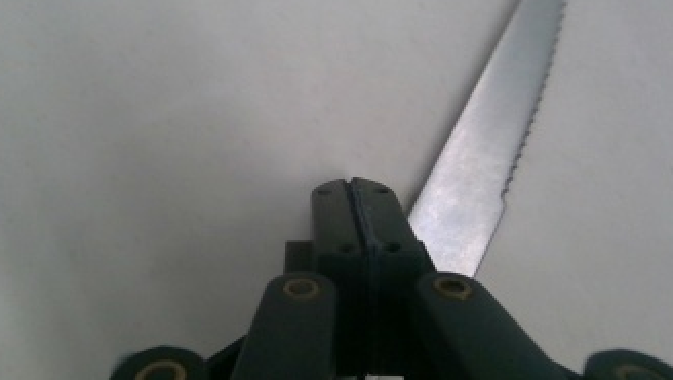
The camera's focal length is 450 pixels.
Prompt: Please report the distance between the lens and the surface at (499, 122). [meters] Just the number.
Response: 0.116

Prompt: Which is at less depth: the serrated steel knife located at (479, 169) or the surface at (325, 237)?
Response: surface at (325, 237)

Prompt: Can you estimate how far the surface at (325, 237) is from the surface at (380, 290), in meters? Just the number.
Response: 0.013

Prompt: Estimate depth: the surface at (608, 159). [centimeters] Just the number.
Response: 11.7

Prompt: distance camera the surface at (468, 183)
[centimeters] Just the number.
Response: 11.5

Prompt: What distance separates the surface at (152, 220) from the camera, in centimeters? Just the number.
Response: 11.2

